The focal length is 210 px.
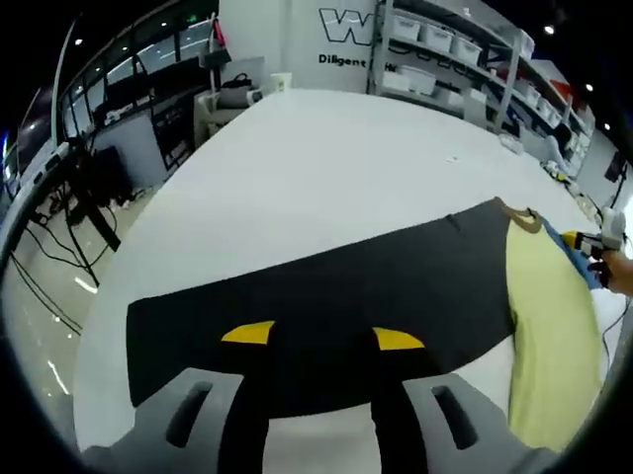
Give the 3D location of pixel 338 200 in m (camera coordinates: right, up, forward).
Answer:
(0.019, 0.036, 0.212)

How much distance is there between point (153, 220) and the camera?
0.181 m

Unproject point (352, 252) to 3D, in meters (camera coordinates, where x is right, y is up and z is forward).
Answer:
(0.026, -0.013, 0.168)

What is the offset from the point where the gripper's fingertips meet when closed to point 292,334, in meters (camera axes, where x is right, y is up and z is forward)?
(-0.015, -0.011, -0.004)

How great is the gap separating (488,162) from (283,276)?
1.777 feet

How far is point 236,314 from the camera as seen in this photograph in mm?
125

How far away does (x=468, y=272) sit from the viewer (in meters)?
0.156

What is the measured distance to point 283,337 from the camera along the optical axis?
0.118 metres

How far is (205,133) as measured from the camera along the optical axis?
185.0cm

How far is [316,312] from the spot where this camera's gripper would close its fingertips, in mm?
7

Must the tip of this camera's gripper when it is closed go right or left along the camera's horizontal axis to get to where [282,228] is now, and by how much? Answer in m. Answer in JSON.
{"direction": "left", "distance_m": 0.031}

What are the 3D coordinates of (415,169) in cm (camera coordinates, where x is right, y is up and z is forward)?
(14.1, 9.9, 27.7)

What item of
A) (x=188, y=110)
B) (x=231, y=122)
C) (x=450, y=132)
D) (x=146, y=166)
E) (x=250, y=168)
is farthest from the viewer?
(x=188, y=110)

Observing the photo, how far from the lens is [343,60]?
1730 mm

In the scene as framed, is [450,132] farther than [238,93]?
No

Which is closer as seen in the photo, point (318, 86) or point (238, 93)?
point (238, 93)

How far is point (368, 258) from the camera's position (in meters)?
0.164

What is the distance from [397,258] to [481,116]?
7.773 feet

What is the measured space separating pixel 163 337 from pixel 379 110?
679 millimetres

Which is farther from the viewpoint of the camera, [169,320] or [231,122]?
[231,122]

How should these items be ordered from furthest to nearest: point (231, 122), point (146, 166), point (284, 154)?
1. point (146, 166)
2. point (231, 122)
3. point (284, 154)

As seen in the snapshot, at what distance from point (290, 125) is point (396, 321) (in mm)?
377

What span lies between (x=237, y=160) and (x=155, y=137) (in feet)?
5.565

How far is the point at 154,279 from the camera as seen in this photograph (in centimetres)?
13.5

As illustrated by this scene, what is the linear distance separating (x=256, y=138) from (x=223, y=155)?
0.072m

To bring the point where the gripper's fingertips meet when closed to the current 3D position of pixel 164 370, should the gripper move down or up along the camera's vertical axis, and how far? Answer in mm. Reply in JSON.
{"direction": "down", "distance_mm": 40}

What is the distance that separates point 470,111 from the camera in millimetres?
1379
